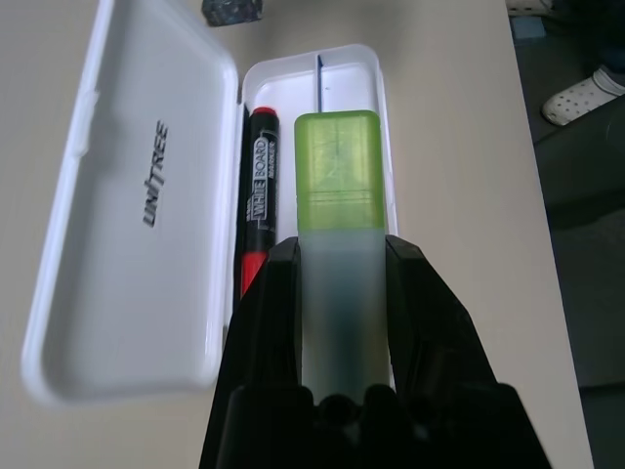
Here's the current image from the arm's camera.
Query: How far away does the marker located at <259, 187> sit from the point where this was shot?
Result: Approx. 21 cm.
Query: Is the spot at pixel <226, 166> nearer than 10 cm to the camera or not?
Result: No.
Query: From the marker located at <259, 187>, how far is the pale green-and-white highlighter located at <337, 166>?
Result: Approx. 10 cm.
